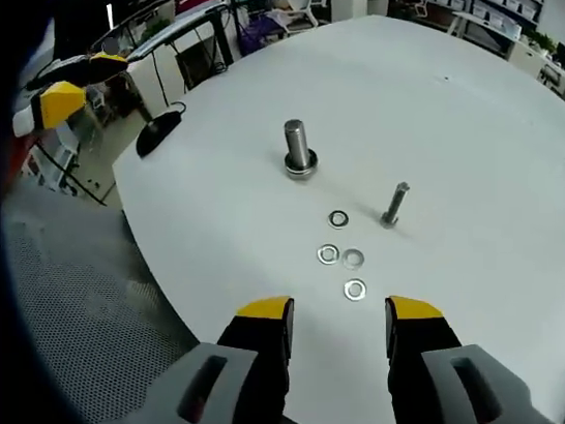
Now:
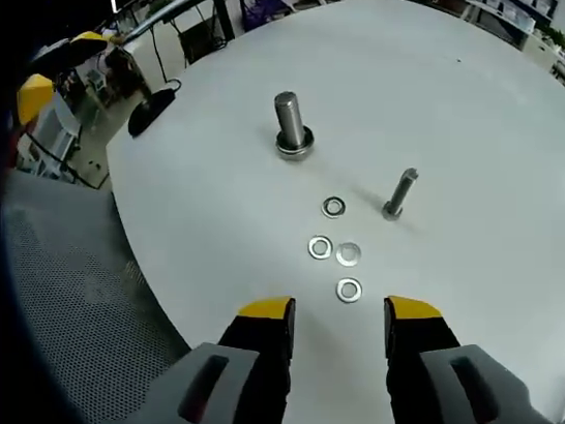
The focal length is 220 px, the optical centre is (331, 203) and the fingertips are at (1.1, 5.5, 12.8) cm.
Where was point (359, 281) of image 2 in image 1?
[363, 282]
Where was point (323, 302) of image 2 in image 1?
[331, 302]
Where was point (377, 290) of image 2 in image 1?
[379, 289]
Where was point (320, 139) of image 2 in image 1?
[322, 157]
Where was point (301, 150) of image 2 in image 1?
[307, 170]
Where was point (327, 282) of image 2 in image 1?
[335, 284]
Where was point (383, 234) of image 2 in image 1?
[383, 241]
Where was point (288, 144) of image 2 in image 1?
[295, 165]
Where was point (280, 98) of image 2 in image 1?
[289, 125]
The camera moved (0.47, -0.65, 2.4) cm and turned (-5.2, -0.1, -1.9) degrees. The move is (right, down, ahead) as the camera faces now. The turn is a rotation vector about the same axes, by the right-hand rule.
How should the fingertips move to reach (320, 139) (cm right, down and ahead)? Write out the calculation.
Match in image 1: (322, 157)
Lens distortion: small
Corrected for the turn = (322, 157) rotated by (5.2, 0.1, 1.9) degrees = (324, 135)
Shift in x = 324 - 320 = 4 px, too small to triangulate
Depth by eye: about 21.9 cm
Right of the camera: about -1.1 cm
Down from the camera: about -6.6 cm
Offset = (right, down, depth) - fingertips = (-1.1, -6.6, 21.9) - (1.1, 5.5, 12.8) = (-2.2, -12.1, 9.1) cm
Would closing now pinch that exact spot? no
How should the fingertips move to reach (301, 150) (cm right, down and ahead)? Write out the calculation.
Match in image 1: (307, 170)
Lens distortion: small
Corrected for the turn = (307, 170) rotated by (5.2, 0.1, 1.9) degrees = (308, 148)
Shift in x = 308 - 301 = 7 px, too small to triangulate
Depth by eye: about 19.6 cm
Right of the camera = (x - centre x) * depth / focal length = (301 - 331) * 19.6 / 220 = -2.7 cm
Down from the camera = (y - centre y) * depth / focal length = (150 - 203) * 19.6 / 220 = -4.7 cm
Offset = (right, down, depth) - fingertips = (-2.7, -4.7, 19.6) - (1.1, 5.5, 12.8) = (-3.8, -10.2, 6.8) cm
Would closing now pinch that exact spot? no
